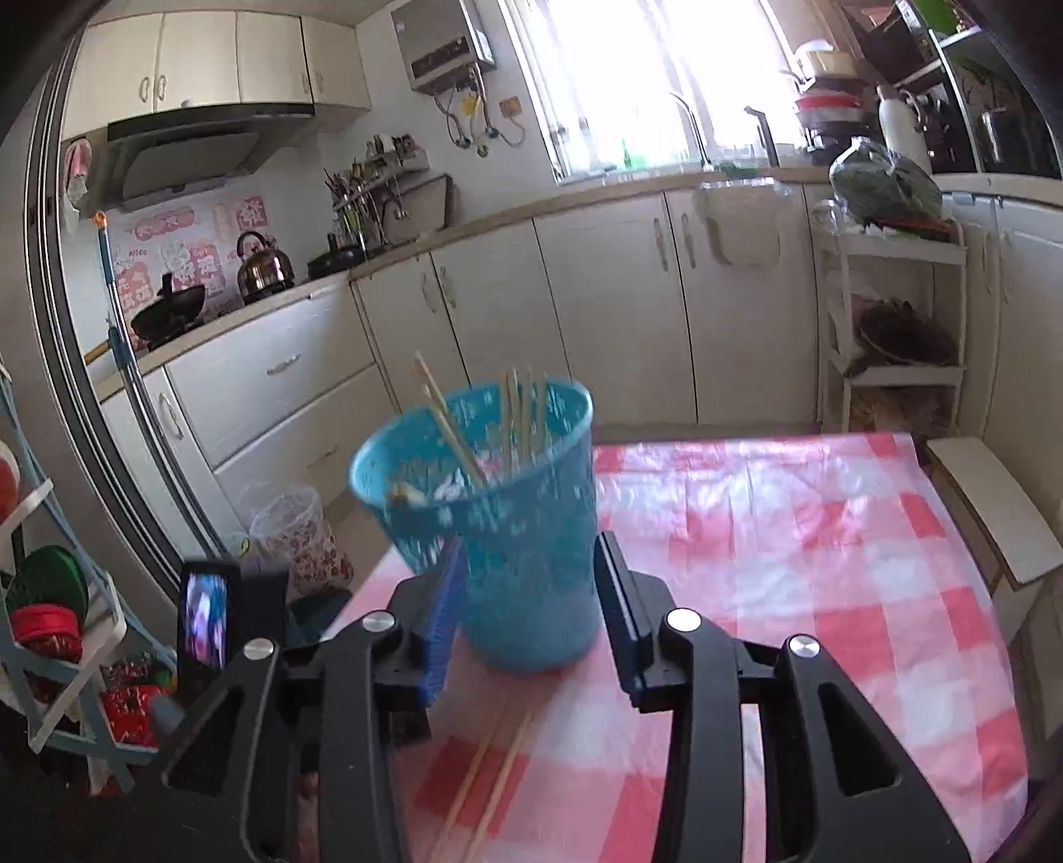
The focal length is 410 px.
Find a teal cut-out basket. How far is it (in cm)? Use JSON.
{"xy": [533, 613], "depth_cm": 20.4}
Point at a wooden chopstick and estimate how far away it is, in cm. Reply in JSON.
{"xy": [489, 738], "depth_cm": 20.0}
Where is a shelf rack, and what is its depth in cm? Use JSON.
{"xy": [836, 237], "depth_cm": 56.2}
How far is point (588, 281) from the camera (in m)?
1.057
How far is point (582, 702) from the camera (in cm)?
21.3
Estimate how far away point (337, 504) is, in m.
1.317
